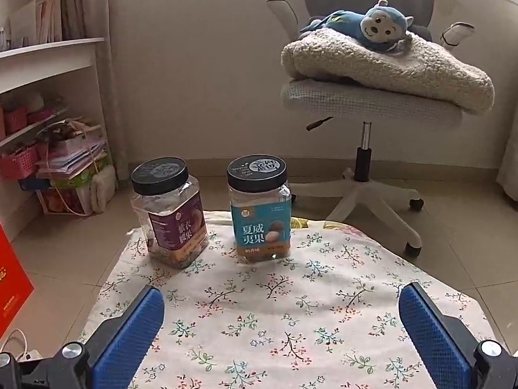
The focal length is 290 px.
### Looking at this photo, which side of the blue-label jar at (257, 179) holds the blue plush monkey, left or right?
right

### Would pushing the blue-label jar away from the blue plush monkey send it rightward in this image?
no

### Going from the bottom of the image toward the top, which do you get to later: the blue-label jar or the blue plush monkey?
the blue plush monkey

